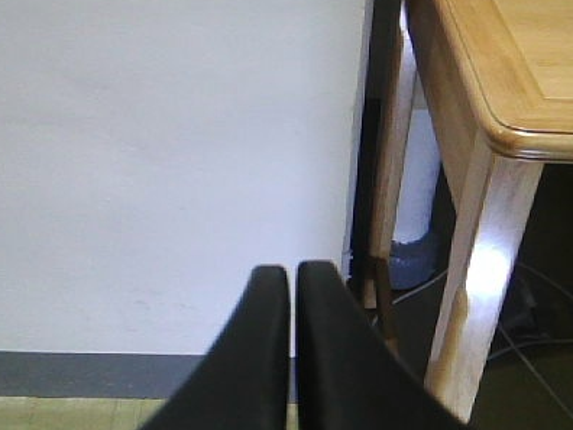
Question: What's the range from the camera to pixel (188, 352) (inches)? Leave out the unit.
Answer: 44.7

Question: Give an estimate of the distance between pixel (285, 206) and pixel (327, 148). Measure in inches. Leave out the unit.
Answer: 4.2

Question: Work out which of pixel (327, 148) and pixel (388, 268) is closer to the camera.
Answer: pixel (327, 148)

